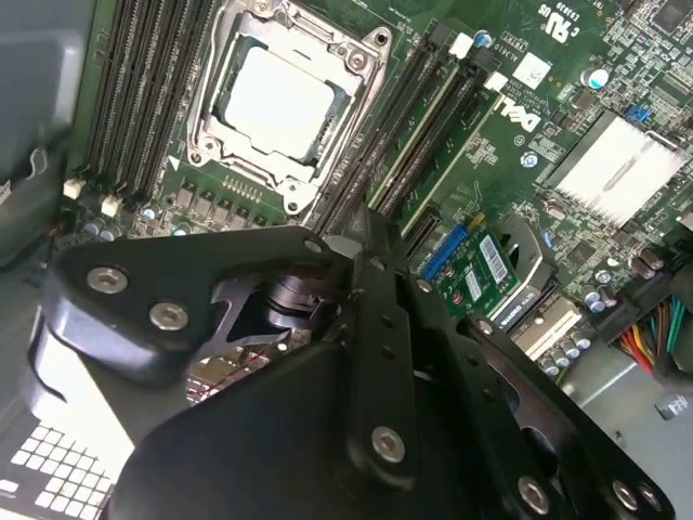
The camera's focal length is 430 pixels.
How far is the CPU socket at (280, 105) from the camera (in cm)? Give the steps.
Actual size ~ 7.7 cm
Edge pixels: (199, 84), (357, 126)
Apparent size = sqrt((357 - 199)**2 + (126 - 84)**2) = 163 px
Depth = focal length * actual size / apparent size = 430 * 7.7 / 163 = 20.3 cm
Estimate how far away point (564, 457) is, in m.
0.09
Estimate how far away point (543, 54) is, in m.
0.19
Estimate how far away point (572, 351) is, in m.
0.27
